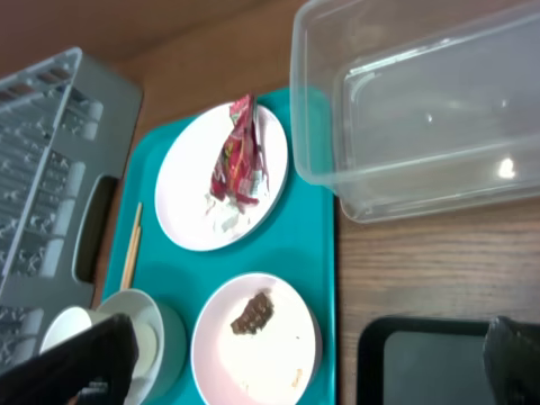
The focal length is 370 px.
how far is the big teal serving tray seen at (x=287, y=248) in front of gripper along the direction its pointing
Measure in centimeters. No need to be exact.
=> 25 cm.
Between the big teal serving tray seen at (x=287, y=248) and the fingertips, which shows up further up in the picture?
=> The big teal serving tray seen at (x=287, y=248).
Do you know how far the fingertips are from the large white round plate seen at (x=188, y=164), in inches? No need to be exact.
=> 16 in.
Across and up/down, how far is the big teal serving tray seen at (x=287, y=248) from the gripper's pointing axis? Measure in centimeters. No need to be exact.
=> 2 cm to the left, 13 cm down.
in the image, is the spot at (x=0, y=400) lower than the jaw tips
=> Yes.
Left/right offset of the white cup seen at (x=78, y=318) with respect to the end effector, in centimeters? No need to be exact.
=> 22 cm to the left.
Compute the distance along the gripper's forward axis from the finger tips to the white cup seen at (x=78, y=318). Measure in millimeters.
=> 188 mm.
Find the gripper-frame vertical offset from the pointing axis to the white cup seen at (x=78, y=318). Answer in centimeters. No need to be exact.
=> 17 cm down.
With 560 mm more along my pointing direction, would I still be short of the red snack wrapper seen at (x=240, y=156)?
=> No.
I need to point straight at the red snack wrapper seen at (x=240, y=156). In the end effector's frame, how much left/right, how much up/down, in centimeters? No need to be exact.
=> 7 cm to the left, 5 cm down.
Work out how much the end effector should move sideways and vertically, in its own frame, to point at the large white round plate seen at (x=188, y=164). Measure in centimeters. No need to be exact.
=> 15 cm to the left, 8 cm down.
